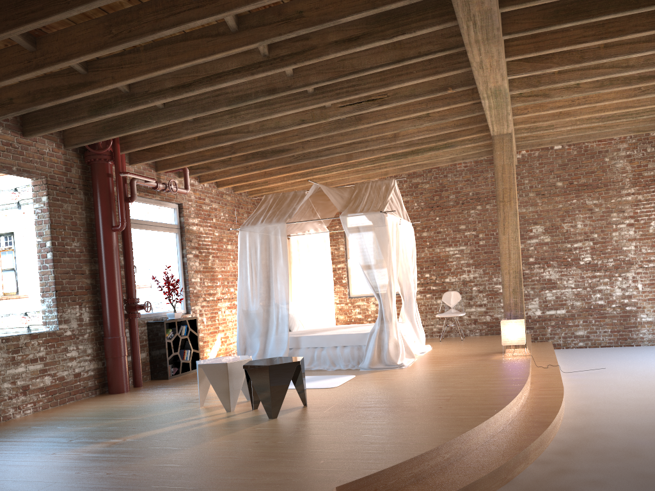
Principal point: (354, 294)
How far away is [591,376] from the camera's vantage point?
7.54 meters

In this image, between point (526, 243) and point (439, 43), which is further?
point (526, 243)

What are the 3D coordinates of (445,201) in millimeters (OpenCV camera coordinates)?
(1721, -1780, 10846)

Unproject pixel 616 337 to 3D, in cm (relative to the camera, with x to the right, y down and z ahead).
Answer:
(464, 78, 1004)

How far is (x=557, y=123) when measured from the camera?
9052mm

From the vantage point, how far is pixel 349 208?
26.0ft

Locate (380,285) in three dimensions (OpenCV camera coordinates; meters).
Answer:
(0.34, -0.12, 7.67)

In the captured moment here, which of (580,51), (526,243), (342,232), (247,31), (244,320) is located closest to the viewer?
(247,31)

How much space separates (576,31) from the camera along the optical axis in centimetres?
568

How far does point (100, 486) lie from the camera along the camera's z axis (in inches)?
141

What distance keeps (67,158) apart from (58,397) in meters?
2.89

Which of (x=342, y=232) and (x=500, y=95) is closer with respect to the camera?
(x=500, y=95)

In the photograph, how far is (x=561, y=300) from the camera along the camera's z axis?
33.7 feet

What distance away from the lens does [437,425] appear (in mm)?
4434

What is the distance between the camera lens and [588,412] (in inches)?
224

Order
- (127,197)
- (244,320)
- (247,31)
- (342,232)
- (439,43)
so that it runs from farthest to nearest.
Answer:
(342,232) > (244,320) > (127,197) > (439,43) > (247,31)

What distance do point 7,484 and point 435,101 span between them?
6144 millimetres

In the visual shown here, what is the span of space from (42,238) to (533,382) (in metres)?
6.05

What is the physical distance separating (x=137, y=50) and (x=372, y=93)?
2.50 meters

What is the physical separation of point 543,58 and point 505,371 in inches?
141

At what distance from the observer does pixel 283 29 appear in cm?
473

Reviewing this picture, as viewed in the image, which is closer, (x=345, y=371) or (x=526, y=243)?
(x=345, y=371)

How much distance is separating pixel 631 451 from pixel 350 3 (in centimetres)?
420
